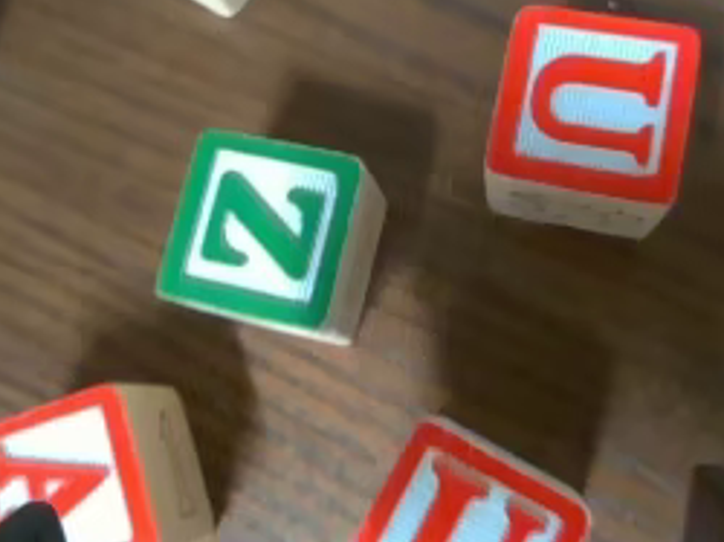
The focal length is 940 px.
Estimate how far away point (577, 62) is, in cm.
15.3
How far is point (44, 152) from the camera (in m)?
0.199
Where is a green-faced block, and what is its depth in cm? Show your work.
Pixel: (279, 221)
Edges: (253, 323), (297, 145)
Span in pixels = √((297 - 253)² + (323 - 145)²) = 183 px
Physical span ≈ 3.0 cm
Distance from the camera = focal length × physical span / span in pixels = 940 × 3.0 / 183 = 15.4 cm
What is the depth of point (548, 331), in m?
0.174
